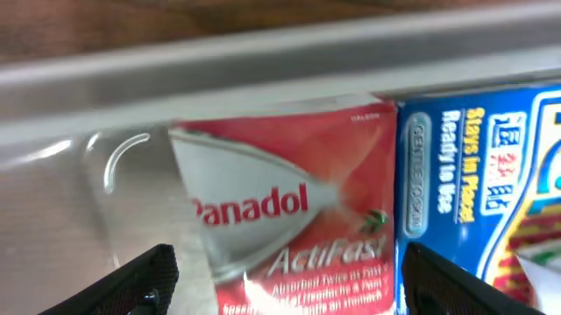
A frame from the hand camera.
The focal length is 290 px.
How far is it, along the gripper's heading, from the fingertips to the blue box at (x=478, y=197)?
The blue box at (x=478, y=197): 0.015 m.
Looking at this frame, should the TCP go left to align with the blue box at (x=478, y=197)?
Nope
